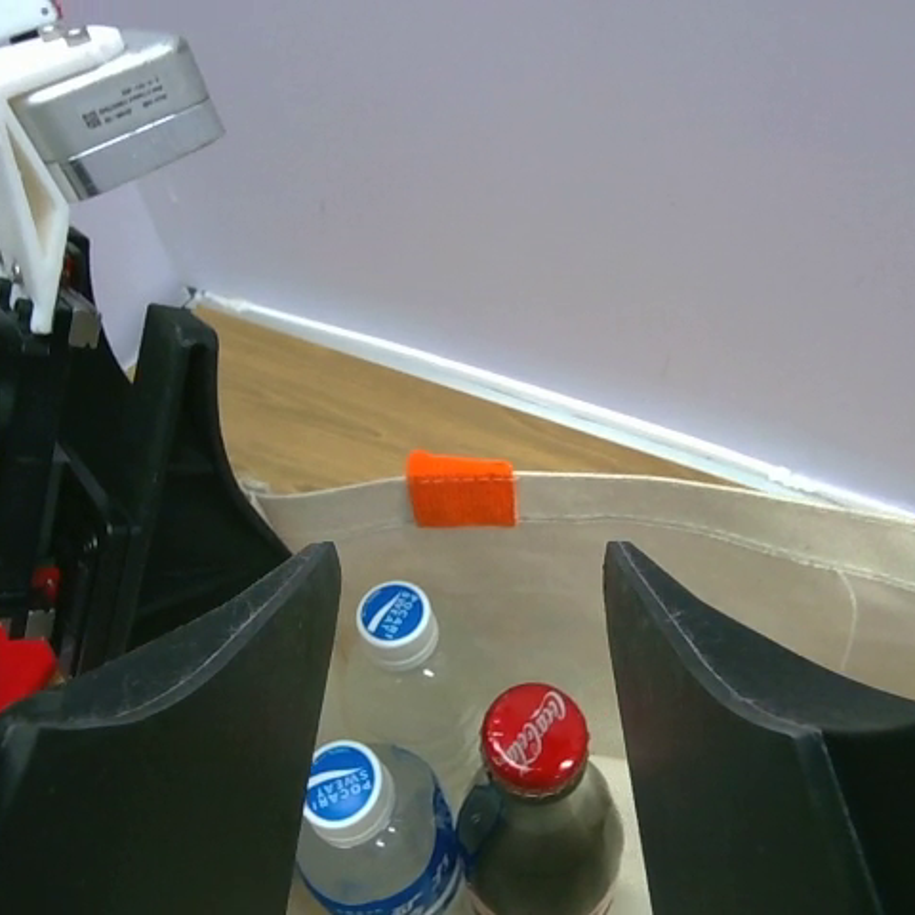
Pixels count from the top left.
Any idea how wide the red cap at pixel <534, 732> is? In centimetres, please. Roughly is fine. approximately 3cm
Quick one: the blue-capped bottle at pixel <376, 839> or the red cap at pixel <534, 732>, which is farther out from the camera? the blue-capped bottle
how far between the red cap at pixel <534, 732> and the blue-capped bottle at pixel <376, 839>
In centimetres, please. Roughly is fine. approximately 10cm
